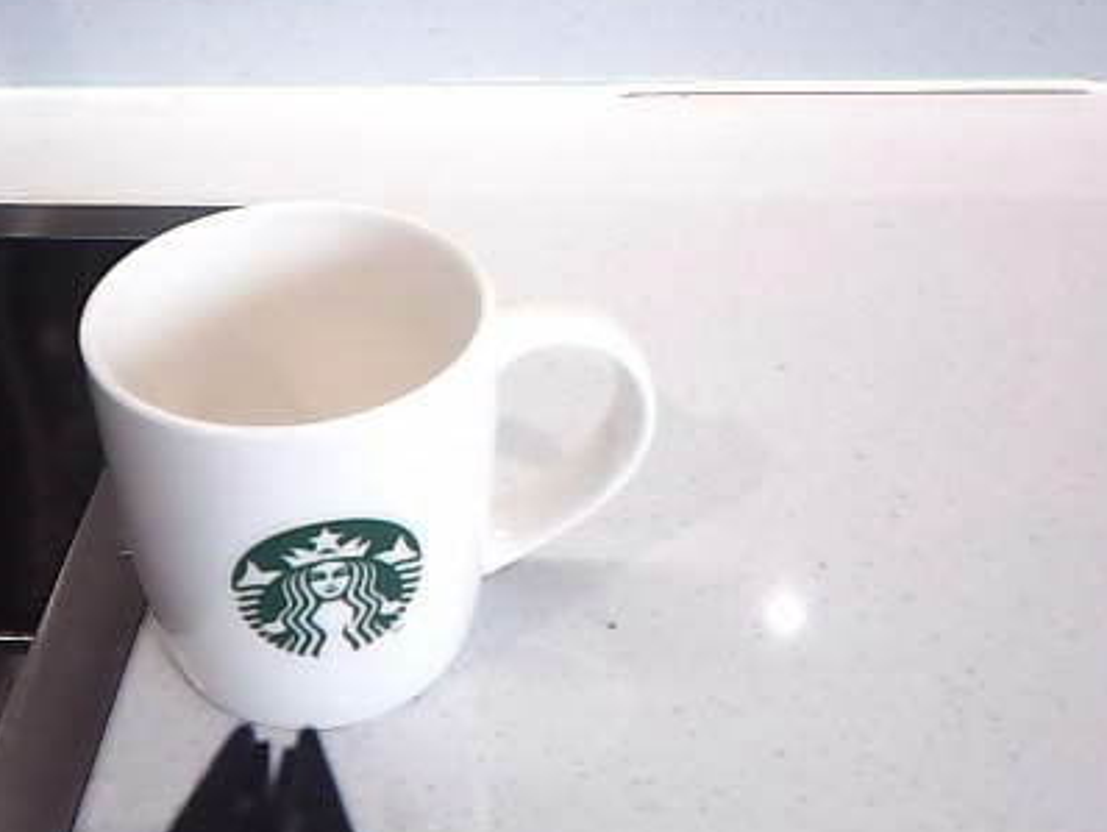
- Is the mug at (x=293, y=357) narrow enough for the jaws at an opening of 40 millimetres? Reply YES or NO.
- NO.
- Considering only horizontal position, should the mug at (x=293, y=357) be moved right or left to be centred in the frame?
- Right.
